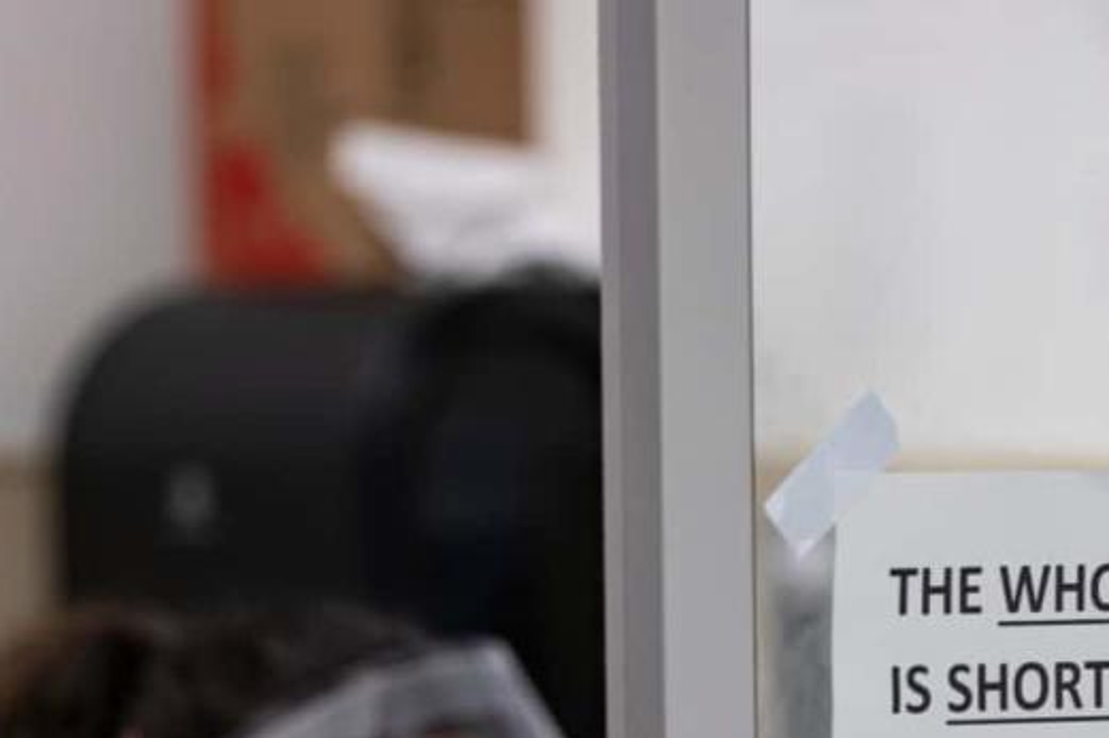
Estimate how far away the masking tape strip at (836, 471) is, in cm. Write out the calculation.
Endpoints: (888, 407), (779, 539)
Actual size: about 5.3 cm
Apparent size = sqrt((888 - 779)^2 + (539 - 407)^2) = 171 px
Focal length: about 5810 px
Depth = focal length * actual size / apparent size = 5810 * 5.3 / 171 = 180.1 cm
